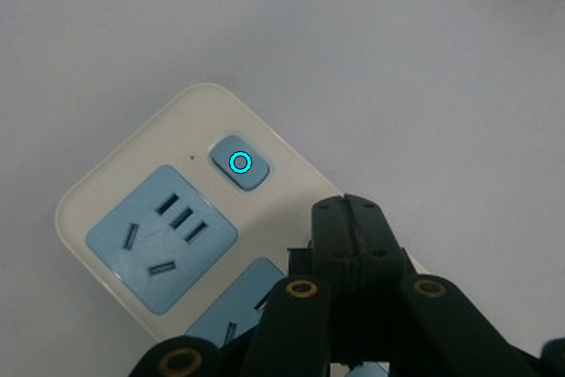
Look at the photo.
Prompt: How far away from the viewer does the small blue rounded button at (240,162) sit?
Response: 11.9cm

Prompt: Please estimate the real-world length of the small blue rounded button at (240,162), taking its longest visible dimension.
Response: 2.0cm

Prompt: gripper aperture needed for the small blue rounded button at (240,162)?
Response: 1.2cm

